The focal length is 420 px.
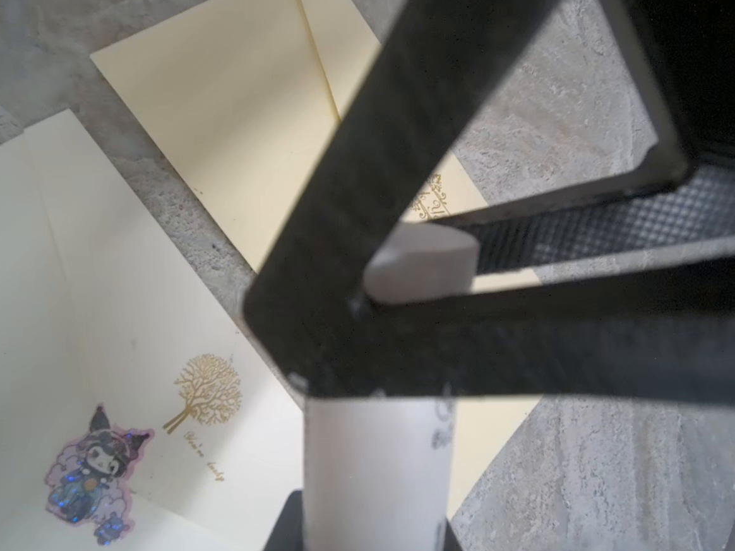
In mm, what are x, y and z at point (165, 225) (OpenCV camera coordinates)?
(-76, -17, 156)

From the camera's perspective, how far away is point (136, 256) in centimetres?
15.0

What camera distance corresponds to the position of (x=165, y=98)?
15.8 cm

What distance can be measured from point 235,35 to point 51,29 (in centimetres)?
6.4

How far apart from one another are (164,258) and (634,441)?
0.824ft

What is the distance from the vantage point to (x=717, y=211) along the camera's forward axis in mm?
62

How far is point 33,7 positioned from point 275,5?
3.45 inches

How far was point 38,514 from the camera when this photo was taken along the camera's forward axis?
13.2cm

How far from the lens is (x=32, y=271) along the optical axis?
138 millimetres

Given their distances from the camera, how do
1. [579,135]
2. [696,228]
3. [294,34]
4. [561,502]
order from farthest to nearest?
[579,135]
[561,502]
[294,34]
[696,228]

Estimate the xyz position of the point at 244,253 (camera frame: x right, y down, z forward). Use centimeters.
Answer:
(-4.8, -0.8, 16.3)

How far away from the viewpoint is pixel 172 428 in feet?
0.49

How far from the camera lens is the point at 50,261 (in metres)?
0.14

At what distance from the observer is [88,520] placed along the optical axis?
136 millimetres

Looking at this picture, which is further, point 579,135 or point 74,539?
point 579,135

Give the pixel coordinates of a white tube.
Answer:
[372, 496]

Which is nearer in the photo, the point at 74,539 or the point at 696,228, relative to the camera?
the point at 696,228

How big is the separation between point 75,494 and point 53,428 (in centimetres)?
2.2
